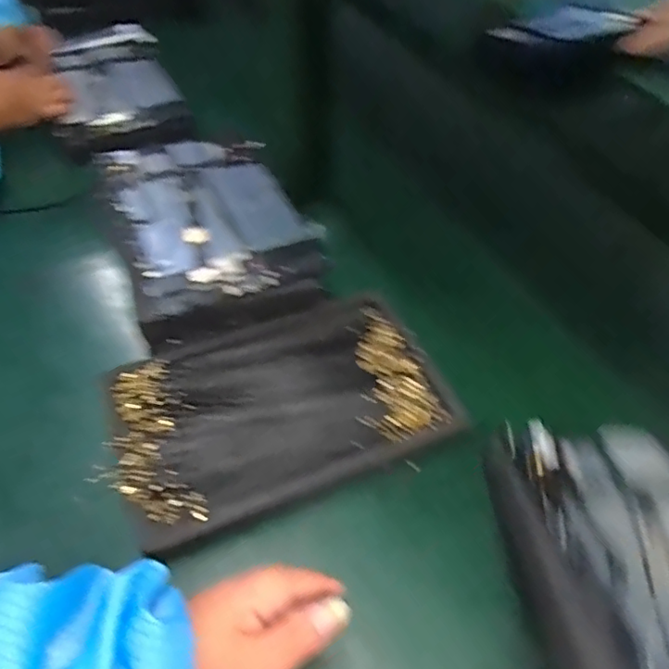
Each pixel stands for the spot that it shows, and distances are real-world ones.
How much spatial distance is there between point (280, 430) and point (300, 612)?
15.0cm

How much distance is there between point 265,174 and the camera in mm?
596

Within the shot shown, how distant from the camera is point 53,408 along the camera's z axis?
462 millimetres

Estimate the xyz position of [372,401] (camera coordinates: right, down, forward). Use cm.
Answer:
(2.9, 5.1, 45.3)

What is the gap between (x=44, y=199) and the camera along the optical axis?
592mm

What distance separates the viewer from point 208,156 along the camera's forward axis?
1.972ft

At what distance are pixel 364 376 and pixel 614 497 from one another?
0.193 meters

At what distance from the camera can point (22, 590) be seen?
296mm

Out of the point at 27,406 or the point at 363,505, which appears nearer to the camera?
the point at 363,505

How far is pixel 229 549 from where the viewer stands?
38.5cm

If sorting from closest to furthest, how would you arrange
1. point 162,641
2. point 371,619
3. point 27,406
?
point 162,641 → point 371,619 → point 27,406

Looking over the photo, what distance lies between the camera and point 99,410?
447mm

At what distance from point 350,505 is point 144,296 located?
0.757 ft

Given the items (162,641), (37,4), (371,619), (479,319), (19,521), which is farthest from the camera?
(37,4)

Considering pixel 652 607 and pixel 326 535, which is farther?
pixel 326 535

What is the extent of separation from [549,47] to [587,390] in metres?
0.529

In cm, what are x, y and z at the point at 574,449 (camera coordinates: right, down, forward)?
(16.8, 8.1, 41.3)

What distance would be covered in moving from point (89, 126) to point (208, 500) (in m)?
0.497

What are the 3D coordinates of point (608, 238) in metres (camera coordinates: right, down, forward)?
(0.280, -0.098, 0.604)

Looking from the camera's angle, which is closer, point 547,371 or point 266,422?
point 266,422

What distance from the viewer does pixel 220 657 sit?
0.296m

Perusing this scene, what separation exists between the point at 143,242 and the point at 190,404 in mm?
164

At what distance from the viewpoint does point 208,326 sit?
1.582 feet
